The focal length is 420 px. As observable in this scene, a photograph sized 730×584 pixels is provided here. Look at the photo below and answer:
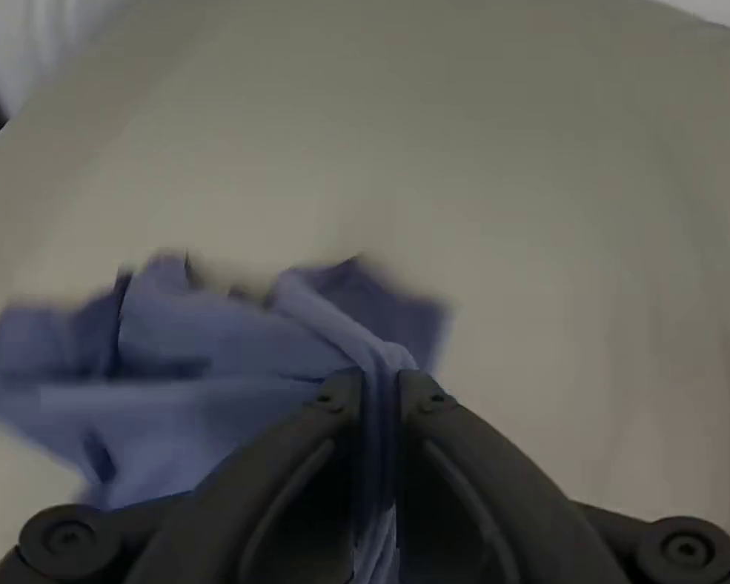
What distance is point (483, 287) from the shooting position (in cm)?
29.9

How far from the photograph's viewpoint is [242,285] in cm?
30.2

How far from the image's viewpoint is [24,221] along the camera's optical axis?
0.329 m

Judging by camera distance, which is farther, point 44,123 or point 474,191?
point 44,123

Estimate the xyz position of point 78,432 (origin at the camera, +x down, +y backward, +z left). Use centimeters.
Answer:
(9.8, -22.1, 17.8)

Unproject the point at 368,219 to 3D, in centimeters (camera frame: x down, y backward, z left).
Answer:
(-5.7, -32.9, -0.3)

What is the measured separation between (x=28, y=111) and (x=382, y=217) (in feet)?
1.660

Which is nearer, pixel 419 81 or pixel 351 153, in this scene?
pixel 351 153

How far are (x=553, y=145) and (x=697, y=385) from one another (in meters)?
0.261

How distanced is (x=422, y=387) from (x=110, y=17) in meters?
0.956

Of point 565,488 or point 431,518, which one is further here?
point 565,488

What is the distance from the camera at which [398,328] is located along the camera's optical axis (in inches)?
11.21

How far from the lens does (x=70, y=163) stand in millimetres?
364

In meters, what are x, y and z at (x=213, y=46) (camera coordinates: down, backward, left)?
(-0.314, -0.465, 0.208)

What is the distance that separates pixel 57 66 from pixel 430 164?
71.7 centimetres

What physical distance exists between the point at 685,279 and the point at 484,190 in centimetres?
19.9

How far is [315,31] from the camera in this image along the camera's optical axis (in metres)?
0.479

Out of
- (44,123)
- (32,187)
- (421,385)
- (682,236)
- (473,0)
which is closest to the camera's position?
(421,385)

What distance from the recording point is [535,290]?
297 mm

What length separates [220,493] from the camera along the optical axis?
0.068m

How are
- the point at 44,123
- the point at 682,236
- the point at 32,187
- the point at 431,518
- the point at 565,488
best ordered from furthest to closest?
the point at 44,123
the point at 32,187
the point at 682,236
the point at 565,488
the point at 431,518

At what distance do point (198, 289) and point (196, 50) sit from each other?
0.363 meters

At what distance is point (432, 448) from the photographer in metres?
0.082
